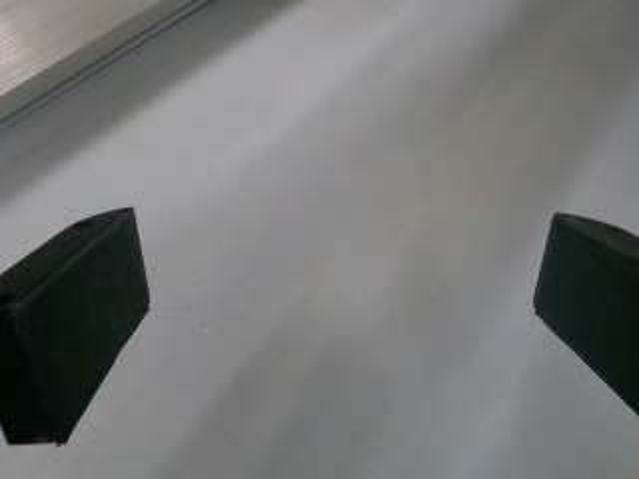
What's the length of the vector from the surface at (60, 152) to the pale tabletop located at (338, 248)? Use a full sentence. The Euclidean distance from the surface at (60, 152) to the pale tabletop located at (338, 248) measures 133 mm.
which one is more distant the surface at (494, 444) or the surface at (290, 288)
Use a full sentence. From the camera's viewpoint, the farther of the surface at (494, 444) and the surface at (290, 288) is the surface at (290, 288).
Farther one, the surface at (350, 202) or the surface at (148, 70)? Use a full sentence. Seen from the camera, of the surface at (350, 202) and the surface at (148, 70) the further one is the surface at (148, 70).
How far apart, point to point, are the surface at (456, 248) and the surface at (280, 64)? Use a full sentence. In the real scene, the surface at (456, 248) and the surface at (280, 64) are separated by 129 mm, point to point.
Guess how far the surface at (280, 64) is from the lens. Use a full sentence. The surface at (280, 64) lies at roughly 217 mm from the camera.
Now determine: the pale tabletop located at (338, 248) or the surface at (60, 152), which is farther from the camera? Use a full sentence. Looking at the pale tabletop located at (338, 248) and the surface at (60, 152), the one further back is the surface at (60, 152).
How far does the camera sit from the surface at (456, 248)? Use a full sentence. The surface at (456, 248) is at a depth of 157 mm.
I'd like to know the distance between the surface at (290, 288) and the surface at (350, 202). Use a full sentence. Between the surface at (290, 288) and the surface at (350, 202), the distance is 43 mm.
